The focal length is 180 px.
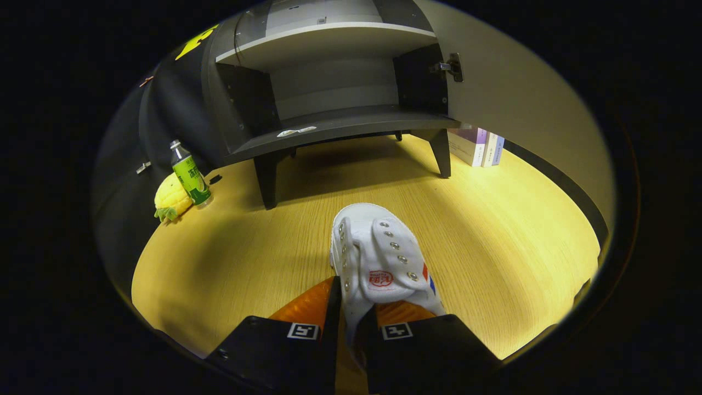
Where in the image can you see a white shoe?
(378, 263)

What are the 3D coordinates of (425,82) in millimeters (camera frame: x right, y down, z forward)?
(145, -288, 264)

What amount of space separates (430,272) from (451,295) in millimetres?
39

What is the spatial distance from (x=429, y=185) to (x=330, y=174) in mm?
199

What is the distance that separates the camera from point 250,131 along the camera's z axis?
11.17 inches

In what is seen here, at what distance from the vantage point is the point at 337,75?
1.241 feet

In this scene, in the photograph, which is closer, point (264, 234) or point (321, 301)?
point (321, 301)

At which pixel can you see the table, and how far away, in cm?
(493, 231), 19.1 cm

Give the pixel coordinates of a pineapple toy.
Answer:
(171, 199)

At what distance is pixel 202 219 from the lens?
0.302 metres

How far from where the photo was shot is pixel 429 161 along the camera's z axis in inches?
14.57

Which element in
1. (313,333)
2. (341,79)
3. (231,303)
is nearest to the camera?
(313,333)

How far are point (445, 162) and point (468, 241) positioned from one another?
179mm

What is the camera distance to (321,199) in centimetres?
29.9

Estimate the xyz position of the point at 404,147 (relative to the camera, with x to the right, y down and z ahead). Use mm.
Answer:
(133, -174, 444)

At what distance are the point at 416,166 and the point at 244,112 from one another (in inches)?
14.55

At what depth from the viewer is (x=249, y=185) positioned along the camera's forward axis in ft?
1.278

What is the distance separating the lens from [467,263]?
164 millimetres

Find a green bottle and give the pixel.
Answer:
(189, 173)

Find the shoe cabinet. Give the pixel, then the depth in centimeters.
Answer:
[329, 88], 40.7 centimeters

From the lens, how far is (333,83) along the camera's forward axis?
0.398m

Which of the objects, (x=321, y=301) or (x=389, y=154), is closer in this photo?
(x=321, y=301)
